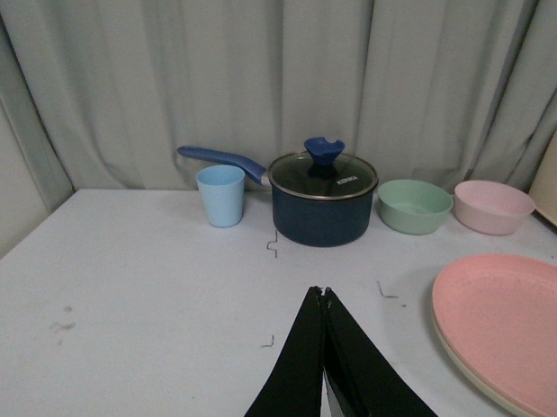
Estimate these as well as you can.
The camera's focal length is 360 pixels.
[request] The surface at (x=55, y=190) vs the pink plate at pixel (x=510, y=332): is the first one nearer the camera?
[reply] no
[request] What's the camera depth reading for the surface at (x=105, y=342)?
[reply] 15.6 inches
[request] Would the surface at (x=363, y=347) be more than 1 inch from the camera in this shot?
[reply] yes
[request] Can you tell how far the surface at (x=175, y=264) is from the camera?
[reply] 20.2 inches
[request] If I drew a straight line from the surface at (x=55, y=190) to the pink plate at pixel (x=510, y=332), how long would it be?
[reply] 28.5 inches
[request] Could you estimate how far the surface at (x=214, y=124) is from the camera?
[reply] 23.4 inches
